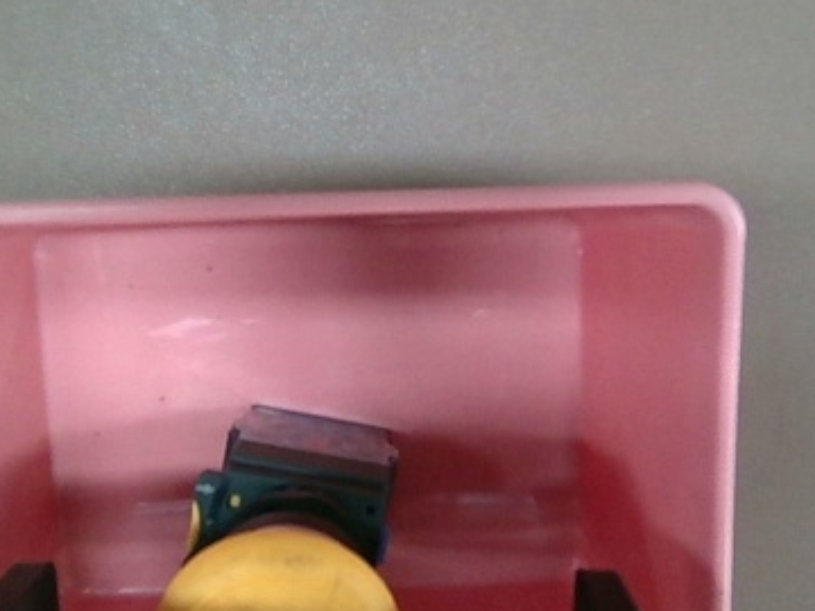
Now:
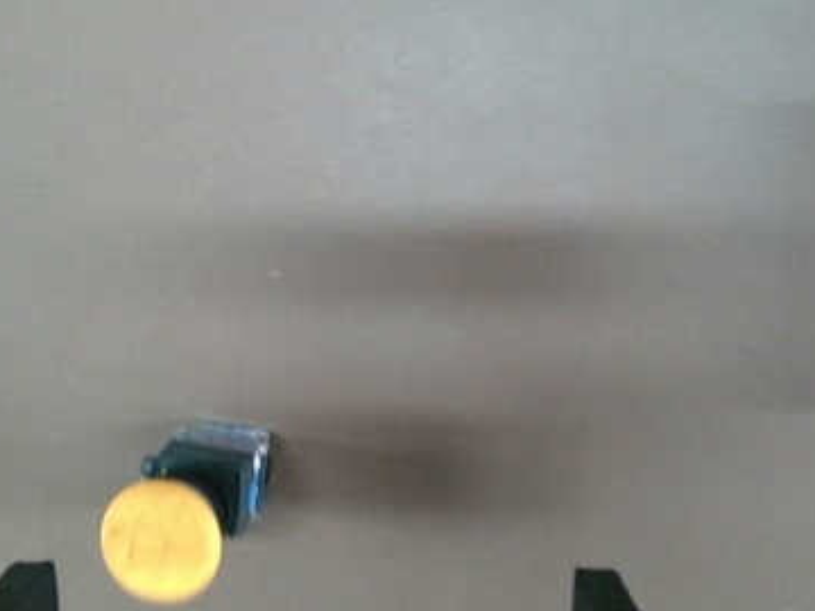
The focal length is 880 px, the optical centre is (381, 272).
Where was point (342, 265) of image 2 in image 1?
out of view
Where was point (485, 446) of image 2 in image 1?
out of view
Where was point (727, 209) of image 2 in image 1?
out of view
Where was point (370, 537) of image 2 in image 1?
out of view
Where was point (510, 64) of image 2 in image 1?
out of view
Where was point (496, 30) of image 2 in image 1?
out of view
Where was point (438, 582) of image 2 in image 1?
out of view
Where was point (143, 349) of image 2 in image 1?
out of view
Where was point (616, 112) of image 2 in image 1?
out of view
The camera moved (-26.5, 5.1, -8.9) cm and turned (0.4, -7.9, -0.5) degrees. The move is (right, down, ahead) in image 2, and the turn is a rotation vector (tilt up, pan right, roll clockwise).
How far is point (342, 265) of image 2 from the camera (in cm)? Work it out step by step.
Match in image 1: out of view, so can't triangulate
Depth by eye ≈ 33.1 cm
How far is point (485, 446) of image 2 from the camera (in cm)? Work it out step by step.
Match in image 1: out of view, so can't triangulate
Depth by eye ≈ 33.5 cm
